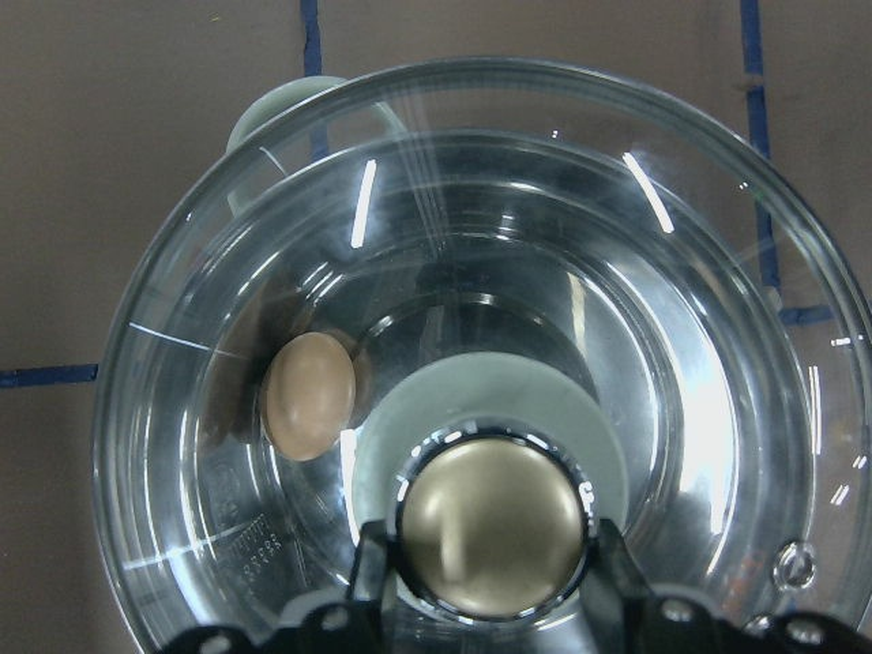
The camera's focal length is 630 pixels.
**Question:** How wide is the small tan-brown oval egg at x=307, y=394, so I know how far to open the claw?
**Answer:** My estimate is 4.0 centimeters.

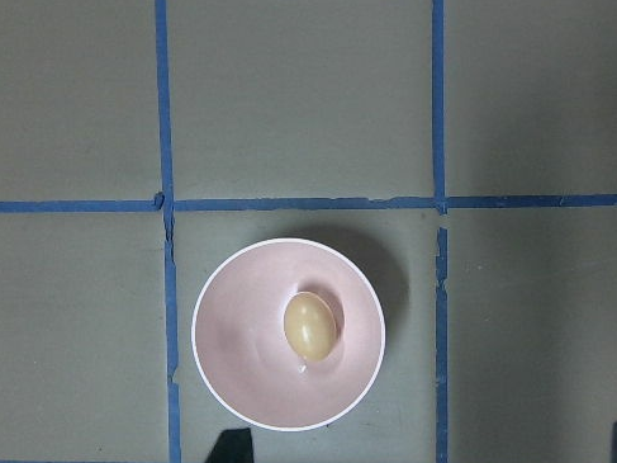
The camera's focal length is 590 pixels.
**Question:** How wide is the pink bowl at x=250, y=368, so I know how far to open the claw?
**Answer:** My estimate is 15.1 centimeters.

